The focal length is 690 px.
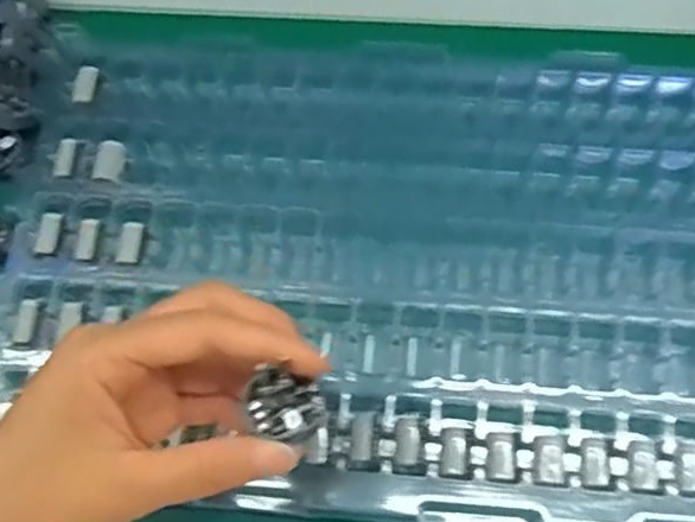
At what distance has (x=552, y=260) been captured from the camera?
325 millimetres

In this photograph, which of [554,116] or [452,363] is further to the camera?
[554,116]

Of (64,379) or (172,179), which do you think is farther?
(172,179)

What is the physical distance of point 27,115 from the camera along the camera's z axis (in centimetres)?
38.5

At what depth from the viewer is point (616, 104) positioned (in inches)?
13.91

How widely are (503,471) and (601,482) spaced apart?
0.136 feet

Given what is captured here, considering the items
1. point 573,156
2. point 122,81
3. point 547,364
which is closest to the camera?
point 547,364

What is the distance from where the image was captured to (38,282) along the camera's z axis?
329mm

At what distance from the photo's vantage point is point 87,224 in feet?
1.117

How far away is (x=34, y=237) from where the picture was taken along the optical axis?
34.1 centimetres

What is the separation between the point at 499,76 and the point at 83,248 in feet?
0.723

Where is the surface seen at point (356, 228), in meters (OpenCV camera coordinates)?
(0.005, -0.015, 0.339)

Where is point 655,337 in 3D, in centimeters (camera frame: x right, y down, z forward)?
(14.0, 3.5, 30.5)

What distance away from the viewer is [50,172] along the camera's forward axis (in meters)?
0.353

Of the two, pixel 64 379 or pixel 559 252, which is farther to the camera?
pixel 559 252

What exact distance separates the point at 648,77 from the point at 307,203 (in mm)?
182

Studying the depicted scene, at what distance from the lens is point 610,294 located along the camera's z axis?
1.043 ft

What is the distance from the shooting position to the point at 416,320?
0.312 metres

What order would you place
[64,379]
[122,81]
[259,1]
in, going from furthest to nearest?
1. [259,1]
2. [122,81]
3. [64,379]

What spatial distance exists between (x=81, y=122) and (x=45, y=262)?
3.03 inches

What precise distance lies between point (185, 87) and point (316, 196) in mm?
96

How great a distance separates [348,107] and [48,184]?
153 millimetres

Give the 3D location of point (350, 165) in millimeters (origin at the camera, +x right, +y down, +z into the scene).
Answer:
(2, -47, 356)
